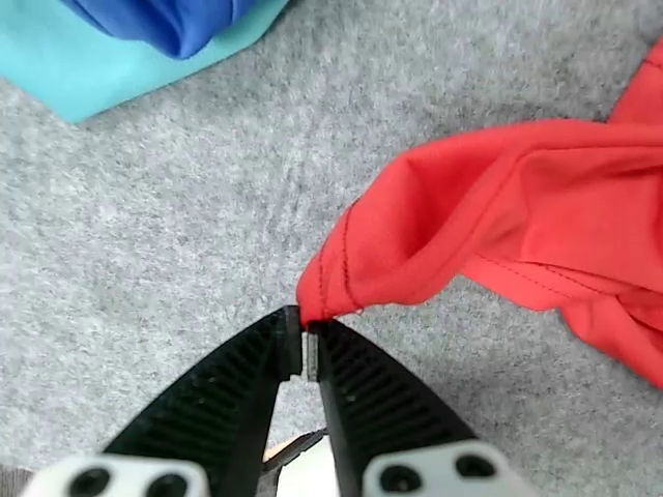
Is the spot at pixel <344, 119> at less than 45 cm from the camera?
yes
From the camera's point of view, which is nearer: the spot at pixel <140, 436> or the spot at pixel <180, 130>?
The spot at pixel <140, 436> is nearer the lens.
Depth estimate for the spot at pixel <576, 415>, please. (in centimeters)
That's 22.6 cm.
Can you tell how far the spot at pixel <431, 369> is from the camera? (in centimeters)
It's 21.9 cm away.
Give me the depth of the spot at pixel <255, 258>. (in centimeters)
I'd estimate 20.3 cm.
